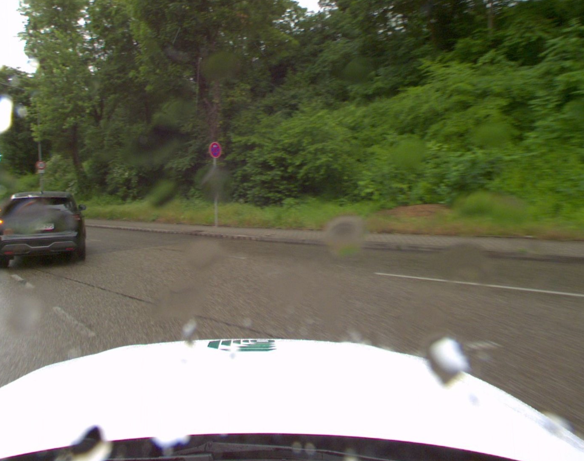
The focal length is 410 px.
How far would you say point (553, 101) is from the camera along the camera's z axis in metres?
16.6

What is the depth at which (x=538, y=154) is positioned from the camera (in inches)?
585

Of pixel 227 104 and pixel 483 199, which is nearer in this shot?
pixel 483 199

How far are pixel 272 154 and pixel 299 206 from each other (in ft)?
9.25

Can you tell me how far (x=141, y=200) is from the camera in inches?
995

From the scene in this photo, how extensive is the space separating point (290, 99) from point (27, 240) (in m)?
24.9

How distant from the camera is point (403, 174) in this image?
15900 millimetres

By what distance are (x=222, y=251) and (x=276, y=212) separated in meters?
4.87

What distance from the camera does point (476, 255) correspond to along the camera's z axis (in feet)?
30.8

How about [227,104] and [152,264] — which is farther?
[227,104]

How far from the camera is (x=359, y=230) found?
1277cm

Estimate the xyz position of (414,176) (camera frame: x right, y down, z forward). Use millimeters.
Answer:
(4585, -2121, 16502)

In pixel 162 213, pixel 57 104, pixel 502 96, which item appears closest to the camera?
pixel 502 96

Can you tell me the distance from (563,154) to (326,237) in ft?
27.8

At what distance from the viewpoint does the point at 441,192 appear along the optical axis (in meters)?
14.3

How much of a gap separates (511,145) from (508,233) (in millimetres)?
5558

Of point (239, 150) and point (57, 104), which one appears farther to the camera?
point (57, 104)

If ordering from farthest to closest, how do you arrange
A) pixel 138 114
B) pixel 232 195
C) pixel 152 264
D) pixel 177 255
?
pixel 138 114, pixel 232 195, pixel 177 255, pixel 152 264

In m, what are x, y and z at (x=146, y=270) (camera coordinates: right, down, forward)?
(-2.79, 0.74, 7.61)

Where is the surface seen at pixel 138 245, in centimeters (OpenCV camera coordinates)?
(-439, 42, 1129)

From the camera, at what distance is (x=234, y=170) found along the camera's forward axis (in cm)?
2016

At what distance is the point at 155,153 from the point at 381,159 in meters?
13.9

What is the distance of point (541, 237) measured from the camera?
1052 cm
